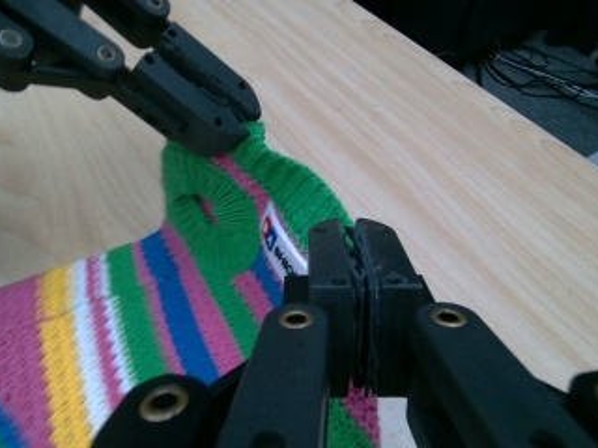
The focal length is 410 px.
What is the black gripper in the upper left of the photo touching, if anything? It is touching the green ribbed edge of a striped knitted item.
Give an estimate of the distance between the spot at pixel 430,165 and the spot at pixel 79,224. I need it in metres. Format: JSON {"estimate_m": 0.227}
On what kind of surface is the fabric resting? The fabric is resting on a light-coloured tabletop with a wood-grain appearance.
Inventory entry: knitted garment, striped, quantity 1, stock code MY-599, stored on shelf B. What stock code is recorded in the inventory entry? The stock code is MY-599.
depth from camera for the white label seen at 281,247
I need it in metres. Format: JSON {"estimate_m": 0.143}
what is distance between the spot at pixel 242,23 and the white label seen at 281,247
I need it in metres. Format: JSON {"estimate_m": 0.327}
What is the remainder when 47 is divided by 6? The remainder is 5, because 6 multiplied by 7 equals 42.
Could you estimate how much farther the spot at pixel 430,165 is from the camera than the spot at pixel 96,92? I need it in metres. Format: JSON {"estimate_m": 0.152}
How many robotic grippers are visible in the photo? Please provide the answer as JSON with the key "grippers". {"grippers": 2}
